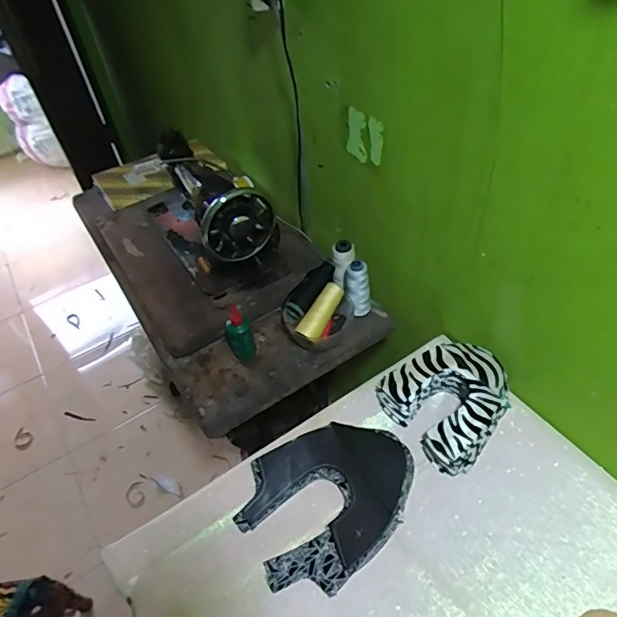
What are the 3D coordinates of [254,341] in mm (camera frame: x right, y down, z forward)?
(-97, 59, 886)

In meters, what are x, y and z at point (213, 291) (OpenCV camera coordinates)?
(-0.190, -0.034, 0.980)

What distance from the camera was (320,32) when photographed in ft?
2.510

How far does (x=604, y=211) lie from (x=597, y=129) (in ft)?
0.273

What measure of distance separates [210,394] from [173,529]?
228 mm

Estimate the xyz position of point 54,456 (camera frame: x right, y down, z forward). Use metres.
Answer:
(-0.814, 0.475, 1.579)

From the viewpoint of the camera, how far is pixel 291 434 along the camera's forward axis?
73.9 cm

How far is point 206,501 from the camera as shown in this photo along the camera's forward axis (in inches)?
27.39

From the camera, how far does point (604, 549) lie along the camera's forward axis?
605 millimetres

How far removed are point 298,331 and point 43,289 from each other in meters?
1.711

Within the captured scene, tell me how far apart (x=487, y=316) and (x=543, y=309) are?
0.119 metres

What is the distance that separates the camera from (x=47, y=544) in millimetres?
1360

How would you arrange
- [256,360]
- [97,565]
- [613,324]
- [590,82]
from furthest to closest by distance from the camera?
[97,565] → [256,360] → [613,324] → [590,82]

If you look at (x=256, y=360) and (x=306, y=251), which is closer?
(x=256, y=360)

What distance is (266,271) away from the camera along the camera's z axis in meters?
0.977

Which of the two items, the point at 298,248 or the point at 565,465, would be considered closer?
the point at 565,465

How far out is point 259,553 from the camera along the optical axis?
642 millimetres

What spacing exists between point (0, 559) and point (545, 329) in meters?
1.487

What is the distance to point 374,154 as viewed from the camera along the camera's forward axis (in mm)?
796

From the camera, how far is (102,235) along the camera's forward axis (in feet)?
3.700

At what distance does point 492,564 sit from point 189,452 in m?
1.134

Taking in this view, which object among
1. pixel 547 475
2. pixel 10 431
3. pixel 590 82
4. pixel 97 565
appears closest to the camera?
pixel 590 82
